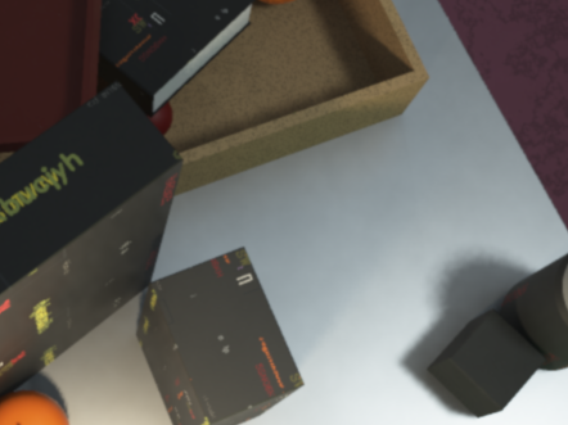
the surface at (x=90, y=105) vs the cube at (x=486, y=364) closest	the surface at (x=90, y=105)
closer: the surface at (x=274, y=98) or the surface at (x=226, y=388)	the surface at (x=226, y=388)
estimated 3D distance, the surface at (x=567, y=342) to the cube at (x=486, y=364)	5.9cm
the tray at (x=1, y=41) camera distance	76.4cm
camera-to-surface at (x=167, y=396) distance	75.1cm
